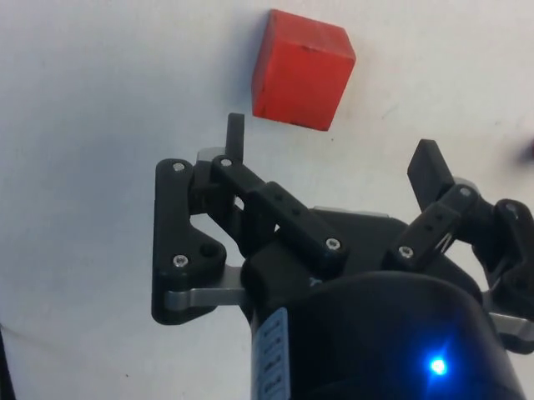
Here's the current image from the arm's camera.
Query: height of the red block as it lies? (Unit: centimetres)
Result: As it sits, the red block is 5.1 centimetres tall.
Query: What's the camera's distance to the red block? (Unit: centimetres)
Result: The red block lies at roughly 29.0 centimetres from the camera.
